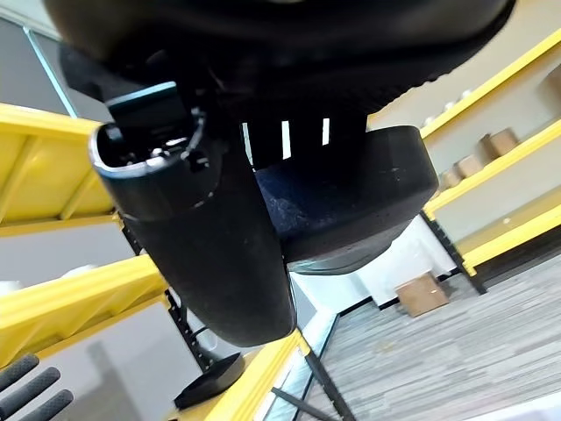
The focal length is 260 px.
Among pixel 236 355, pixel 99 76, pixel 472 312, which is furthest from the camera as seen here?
pixel 472 312

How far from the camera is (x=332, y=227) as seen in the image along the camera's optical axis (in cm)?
6.8

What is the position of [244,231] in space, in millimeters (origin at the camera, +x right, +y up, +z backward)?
(-8, -3, -60)

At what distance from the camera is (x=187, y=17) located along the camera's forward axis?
0.133 feet

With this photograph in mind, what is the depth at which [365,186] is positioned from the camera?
72mm

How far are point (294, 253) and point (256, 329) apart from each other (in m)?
0.027

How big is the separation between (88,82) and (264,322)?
0.227 ft

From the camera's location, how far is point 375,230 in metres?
0.071

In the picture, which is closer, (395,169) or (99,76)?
(99,76)

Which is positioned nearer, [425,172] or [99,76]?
[99,76]

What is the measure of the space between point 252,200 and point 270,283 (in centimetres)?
2.4

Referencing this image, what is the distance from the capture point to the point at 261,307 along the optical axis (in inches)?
2.91

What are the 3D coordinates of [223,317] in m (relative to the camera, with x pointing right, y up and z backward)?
(-0.016, -0.028, -0.075)

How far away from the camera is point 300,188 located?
75mm

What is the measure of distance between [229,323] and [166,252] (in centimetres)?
3.0

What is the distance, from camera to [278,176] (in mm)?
78

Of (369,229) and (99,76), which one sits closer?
(99,76)

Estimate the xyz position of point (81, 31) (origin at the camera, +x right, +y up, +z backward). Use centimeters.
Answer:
(-3.0, 2.9, -4.0)

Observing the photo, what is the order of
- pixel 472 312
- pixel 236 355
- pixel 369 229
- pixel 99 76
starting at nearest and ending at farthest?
1. pixel 99 76
2. pixel 369 229
3. pixel 236 355
4. pixel 472 312

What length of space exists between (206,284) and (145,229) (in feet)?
0.067

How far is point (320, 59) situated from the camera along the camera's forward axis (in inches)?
1.99

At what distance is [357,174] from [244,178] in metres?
0.034

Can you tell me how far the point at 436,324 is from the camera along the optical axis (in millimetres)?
1542
